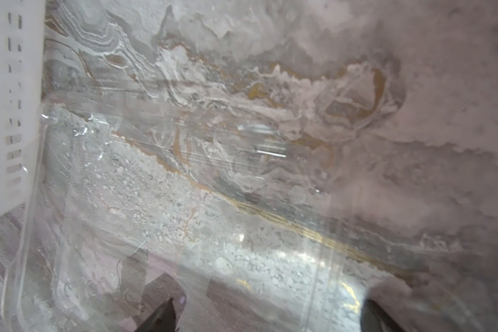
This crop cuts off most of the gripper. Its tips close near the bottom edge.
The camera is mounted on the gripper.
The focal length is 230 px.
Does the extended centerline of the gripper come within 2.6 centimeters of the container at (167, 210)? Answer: No
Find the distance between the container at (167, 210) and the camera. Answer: 13.1 centimeters
